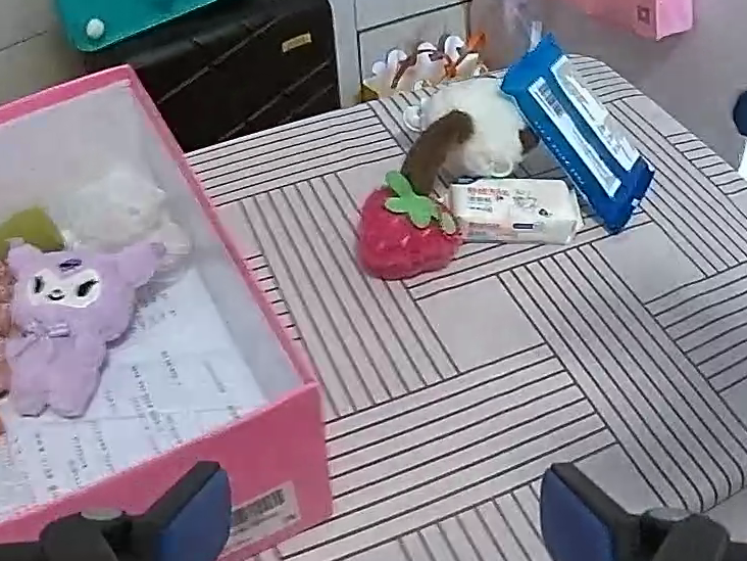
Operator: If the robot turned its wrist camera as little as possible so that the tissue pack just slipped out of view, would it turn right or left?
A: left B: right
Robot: A
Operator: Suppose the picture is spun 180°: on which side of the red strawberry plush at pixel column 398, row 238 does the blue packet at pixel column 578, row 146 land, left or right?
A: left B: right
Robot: A
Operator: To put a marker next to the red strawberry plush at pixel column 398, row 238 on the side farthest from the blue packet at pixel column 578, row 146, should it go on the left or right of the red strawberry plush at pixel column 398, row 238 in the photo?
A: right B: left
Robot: B
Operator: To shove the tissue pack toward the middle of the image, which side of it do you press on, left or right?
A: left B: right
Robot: B
